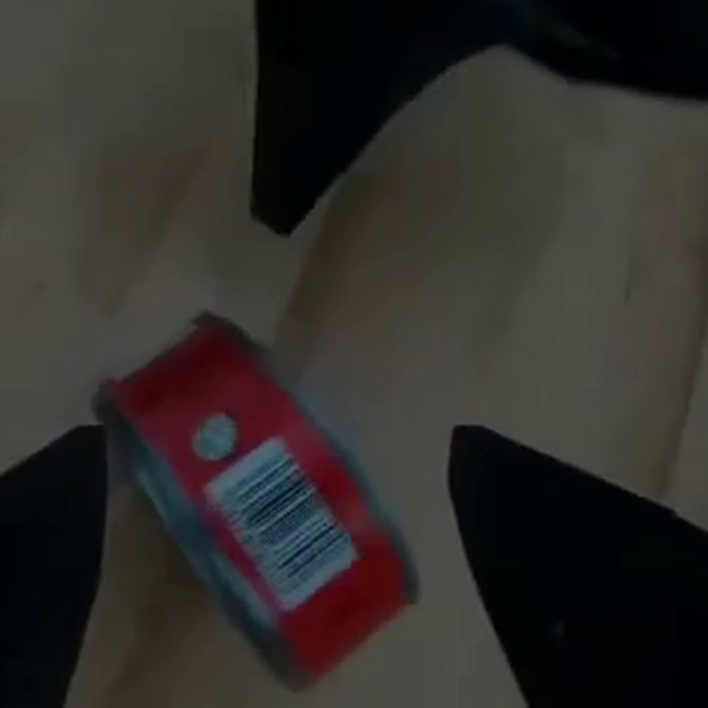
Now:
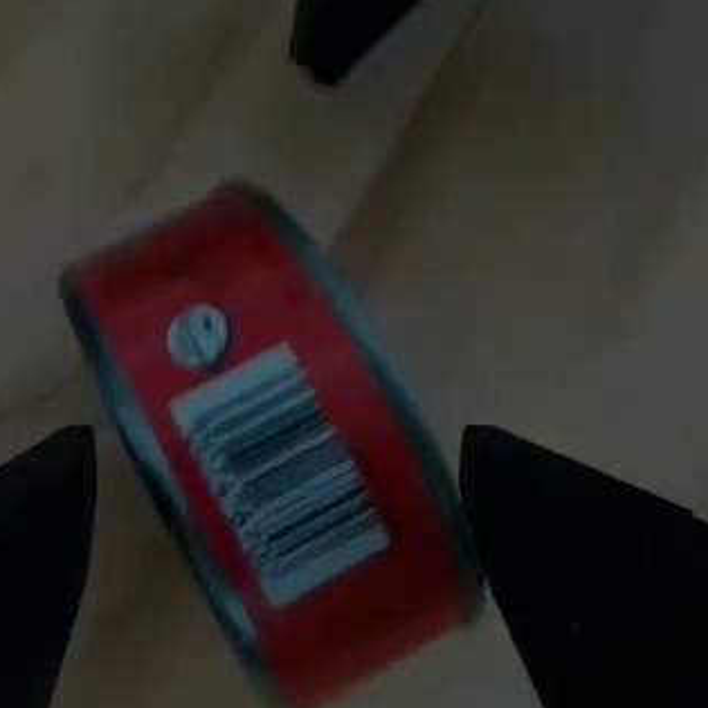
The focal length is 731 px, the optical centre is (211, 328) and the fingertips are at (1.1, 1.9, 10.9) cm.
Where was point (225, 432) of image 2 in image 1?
[243, 502]
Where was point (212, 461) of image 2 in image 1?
[237, 522]
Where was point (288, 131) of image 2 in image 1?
[234, 249]
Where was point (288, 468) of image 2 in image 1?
[287, 519]
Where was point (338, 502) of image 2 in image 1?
[321, 535]
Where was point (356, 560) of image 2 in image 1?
[338, 571]
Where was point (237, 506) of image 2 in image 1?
[256, 550]
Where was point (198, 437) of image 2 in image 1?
[227, 507]
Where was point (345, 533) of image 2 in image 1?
[328, 555]
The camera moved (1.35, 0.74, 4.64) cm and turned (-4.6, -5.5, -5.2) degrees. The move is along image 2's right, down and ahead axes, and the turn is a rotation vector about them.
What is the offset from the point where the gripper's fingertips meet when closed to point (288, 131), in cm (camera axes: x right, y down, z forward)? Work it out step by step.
Same point in image 1: (234, 249)
Lens distortion: small
With the camera's turn undone = (234, 249) rotated by (4.6, 5.5, 5.2) degrees = (315, 194)
Shift in y = 194 − 131 = 63 px
Pixels from centre = 194 − 328 = -134 px
Depth = (focal length × move down − pixels from centre × move ahead) / shift = (731 × 0.74 − (-134) × 4.64) / 63 = (540.94 − (-621.76)) / 63 = 1162.7 / 63 = 18.5 cm
Right of the camera = (x − centre x) × depth / focal length = (288 − 211) × 18.5 / 731 = 1.9 cm
Down from the camera = (y − centre y) × depth / focal length = (131 − 328) × 18.5 / 731 = -5.0 cm
From the fingertips = (right, down, depth) − fingertips = (1.9, -5.0, 18.5) − (1.1, 1.9, 10.9) = (0.8, -6.9, 7.6) cm
Between the fingers? no
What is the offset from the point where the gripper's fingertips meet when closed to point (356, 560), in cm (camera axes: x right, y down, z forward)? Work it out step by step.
Same point in image 1: (338, 571)
Lens distortion: small
With the camera's turn undone = (338, 571) rotated by (4.6, 5.5, 5.2) degrees = (388, 525)
Shift in y = 525 − 560 = -35 px
Pixels from centre = 525 − 328 = 197 px
Depth = (focal length × move down − pixels from centre × move ahead) / shift = (731 × 0.74 − 197 × 4.64) / (-35) = (540.94 − 914.08) / (-35) = -373.14 / (-35) = 10.7 cm
Right of the camera = (x − centre x) × depth / focal length = (356 − 211) × 10.7 / 731 = 2.1 cm
Down from the camera = (y − centre y) × depth / focal length = (560 − 328) × 10.7 / 731 = 3.4 cm
From the fingertips = (right, down, depth) − fingertips = (2.1, 3.4, 10.7) − (1.1, 1.9, 10.9) = (1.0, 1.5, -0.2) cm
Between the fingers? maybe
